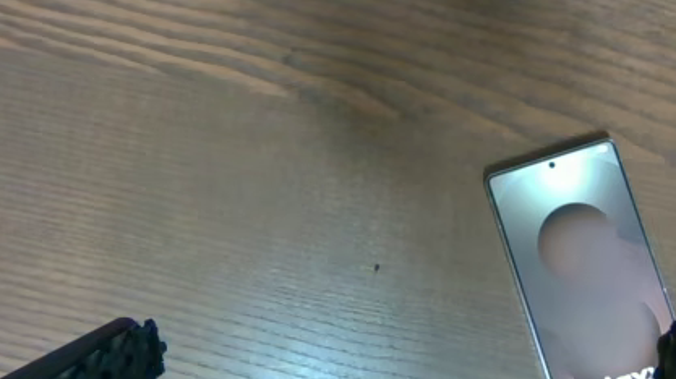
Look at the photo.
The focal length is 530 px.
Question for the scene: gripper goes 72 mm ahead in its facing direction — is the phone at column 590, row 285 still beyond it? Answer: yes
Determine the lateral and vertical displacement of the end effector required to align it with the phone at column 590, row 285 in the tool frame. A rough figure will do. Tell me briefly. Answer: Move 4 in right and 4 in down.
